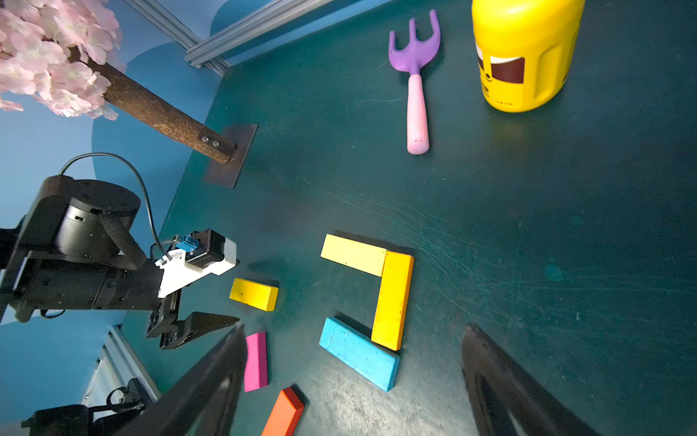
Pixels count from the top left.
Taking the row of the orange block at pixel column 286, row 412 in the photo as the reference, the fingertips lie above it.
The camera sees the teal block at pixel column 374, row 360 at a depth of 247mm.
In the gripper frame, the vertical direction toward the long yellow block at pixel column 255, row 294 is down.
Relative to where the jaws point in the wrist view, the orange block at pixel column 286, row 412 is 232mm down.
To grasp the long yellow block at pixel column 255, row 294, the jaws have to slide left.
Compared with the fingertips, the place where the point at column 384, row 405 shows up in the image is lower.
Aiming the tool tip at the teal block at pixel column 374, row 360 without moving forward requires 25mm to the right and 150mm down.
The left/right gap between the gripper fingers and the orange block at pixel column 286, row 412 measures 71mm to the left.
